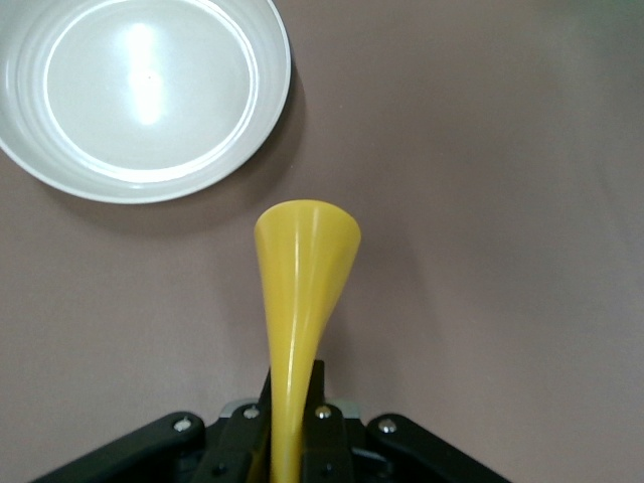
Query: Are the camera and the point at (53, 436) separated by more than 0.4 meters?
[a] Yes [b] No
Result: b
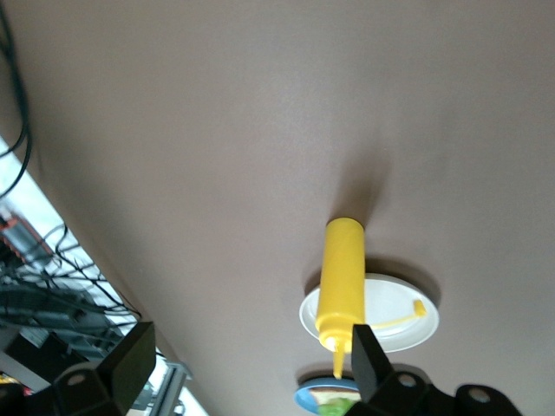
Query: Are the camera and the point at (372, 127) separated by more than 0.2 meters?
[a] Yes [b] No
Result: a
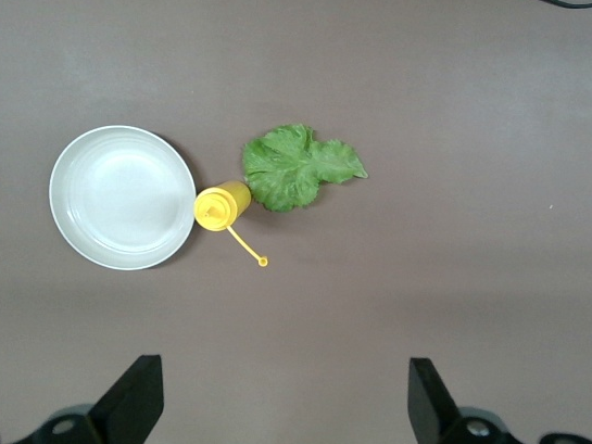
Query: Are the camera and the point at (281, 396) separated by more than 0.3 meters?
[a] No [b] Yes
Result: b
